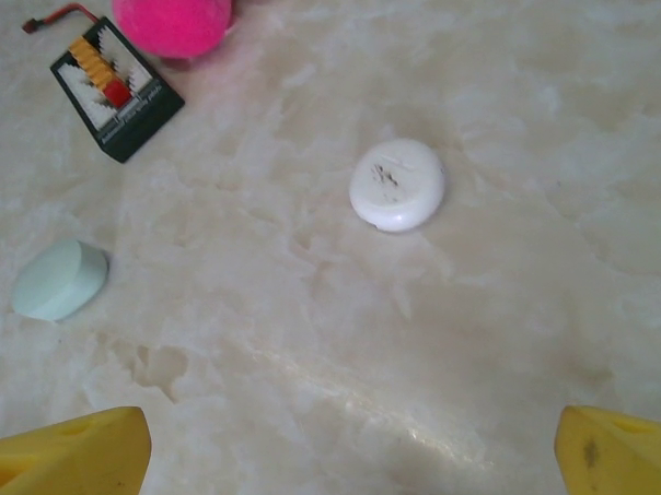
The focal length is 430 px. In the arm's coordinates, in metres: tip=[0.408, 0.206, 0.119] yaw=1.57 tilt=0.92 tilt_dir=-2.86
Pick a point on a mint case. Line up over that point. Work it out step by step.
Mint case: pixel (60, 281)
Spot straight below the gripper: (435, 443)
Error right in the image ≈ -0.216 m
Error up in the image ≈ 0.094 m
Image right, in the arm's axes = (cos(yaw), sin(yaw)) = (cos(1.57), sin(1.57)) = (0.001, 1.000)
Image up, in the arm's axes = (-sin(yaw), cos(yaw)) = (-1.000, 0.001)
Move = error right × image right + error up × image up = -0.216 × (0.001, 1.000) + 0.094 × (-1.000, 0.001) = (-0.094, -0.216) m
New position = tip + move = (0.408, 0.206) + (-0.094, -0.216) = (0.314, -0.010) m
Distance to move = √((-0.094)² + (-0.216)²) = 0.236 m
Lined up before the move (within 0.02 m)? 0.236 ≥ 0.02, so no
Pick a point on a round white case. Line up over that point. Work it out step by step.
Round white case: pixel (397, 185)
Spot straight below the gripper: (435, 443)
Error right in the image ≈ -0.004 m
Error up in the image ≈ 0.116 m
Image right, in the arm's axes = (cos(yaw), sin(yaw)) = (cos(1.57), sin(1.57)) = (0.001, 1.000)
Image up, in the arm's axes = (-sin(yaw), cos(yaw)) = (-1.000, 0.001)
Move = error right × image right + error up × image up = -0.004 × (0.001, 1.000) + 0.116 × (-1.000, 0.001) = (-0.116, -0.004) m
New position = tip + move = (0.408, 0.206) + (-0.116, -0.004) = (0.292, 0.202) m
Distance to move = √((-0.116)² + (-0.004)²) = 0.116 m
Lined up before the move (within 0.02 m)? 0.116 ≥ 0.02, so no
